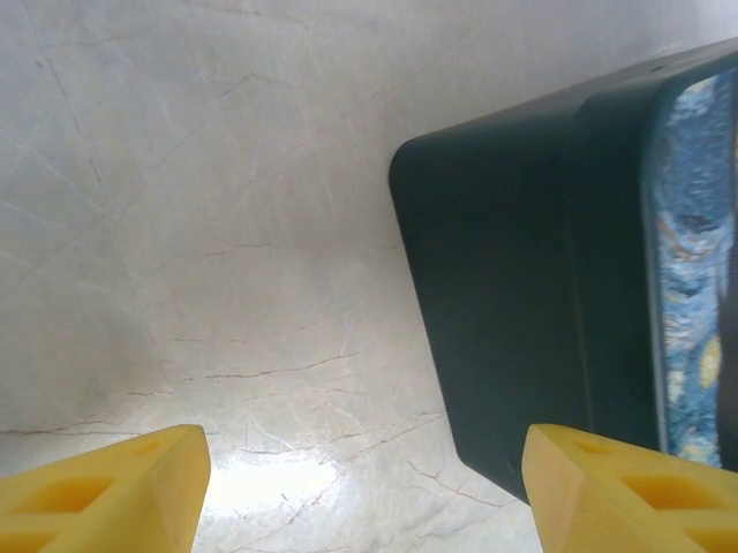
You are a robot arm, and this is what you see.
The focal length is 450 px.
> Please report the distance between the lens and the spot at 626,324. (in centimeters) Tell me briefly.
Around 8.2cm.
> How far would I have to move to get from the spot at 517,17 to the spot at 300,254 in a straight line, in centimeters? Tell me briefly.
About 11.3cm.
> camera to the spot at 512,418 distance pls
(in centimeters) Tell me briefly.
Looks like 12.4cm.
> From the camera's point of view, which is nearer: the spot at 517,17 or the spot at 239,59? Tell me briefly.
The spot at 239,59 sits closer.
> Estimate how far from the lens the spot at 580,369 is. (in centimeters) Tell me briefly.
The depth is 9.4cm.
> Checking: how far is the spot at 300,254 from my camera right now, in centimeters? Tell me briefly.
Depth: 12.3cm.
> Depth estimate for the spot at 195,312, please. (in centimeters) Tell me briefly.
Its depth is about 11.0cm.
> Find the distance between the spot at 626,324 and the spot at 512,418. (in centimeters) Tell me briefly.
I get 5.2cm.
